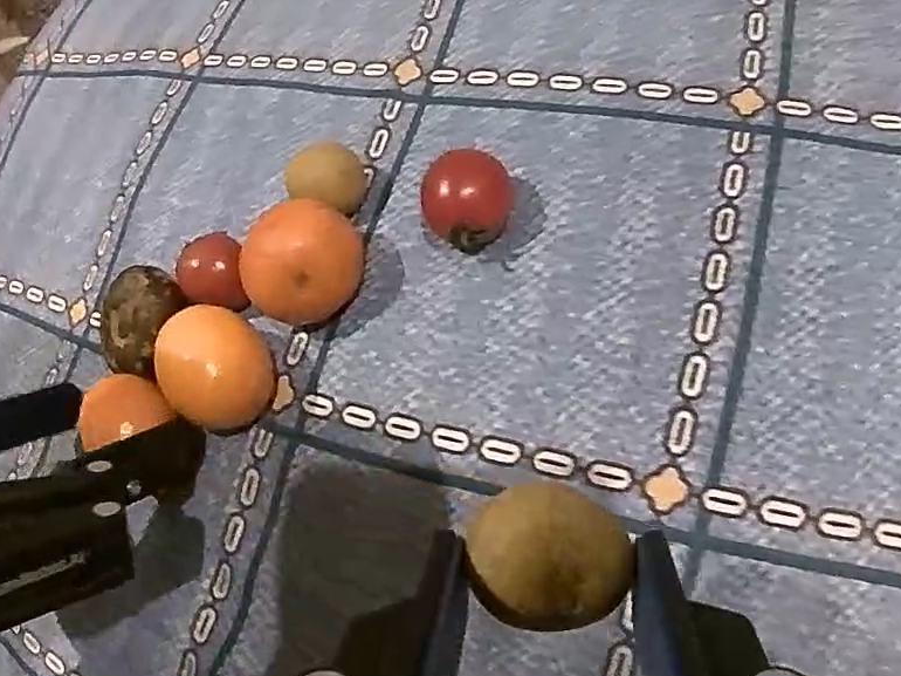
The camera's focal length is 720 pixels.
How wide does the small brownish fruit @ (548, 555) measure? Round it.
Approx. 1 inch
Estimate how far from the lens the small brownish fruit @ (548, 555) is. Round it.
Approx. 4 inches
